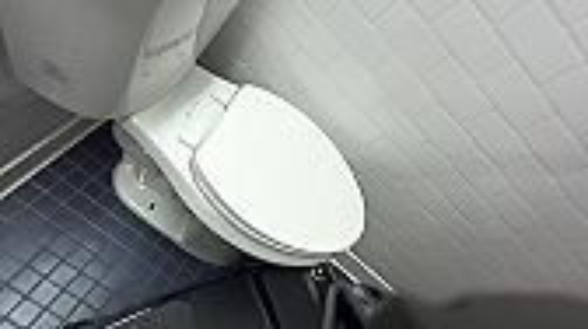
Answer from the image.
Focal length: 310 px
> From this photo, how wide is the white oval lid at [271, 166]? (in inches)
approximately 15.9 in
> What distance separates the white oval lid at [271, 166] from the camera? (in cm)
approximately 69.2 cm
